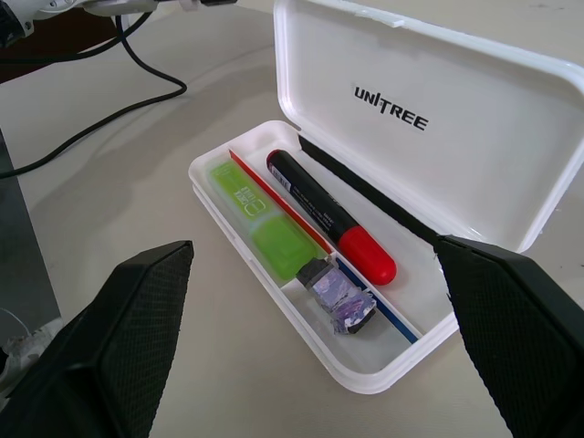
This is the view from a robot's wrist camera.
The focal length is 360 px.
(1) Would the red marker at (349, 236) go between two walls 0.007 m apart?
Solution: No
